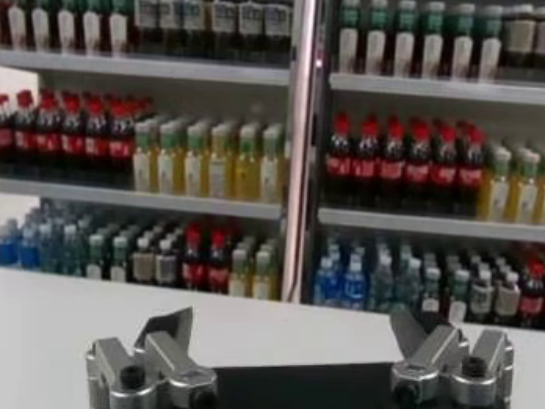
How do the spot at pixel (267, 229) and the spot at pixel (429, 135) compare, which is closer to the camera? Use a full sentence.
Comparing the spot at pixel (267, 229) with the spot at pixel (429, 135), the nearer to the camera is the spot at pixel (429, 135).
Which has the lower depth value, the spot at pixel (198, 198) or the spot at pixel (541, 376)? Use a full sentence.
Of the spot at pixel (198, 198) and the spot at pixel (541, 376), the lower depth value goes to the spot at pixel (541, 376).
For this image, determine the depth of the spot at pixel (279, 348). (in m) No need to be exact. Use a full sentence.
The image puts the spot at pixel (279, 348) at a depth of 0.5 m.
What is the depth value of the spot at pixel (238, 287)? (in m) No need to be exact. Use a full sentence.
From where the picture was taken, the spot at pixel (238, 287) is about 1.5 m away.
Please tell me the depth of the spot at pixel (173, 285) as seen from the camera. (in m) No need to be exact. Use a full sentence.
Along the camera's viewing axis, the spot at pixel (173, 285) is 1.5 m out.
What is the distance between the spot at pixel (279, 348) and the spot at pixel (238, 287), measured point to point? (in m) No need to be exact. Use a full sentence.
Measured point to point, the spot at pixel (279, 348) and the spot at pixel (238, 287) are 1.0 m apart.
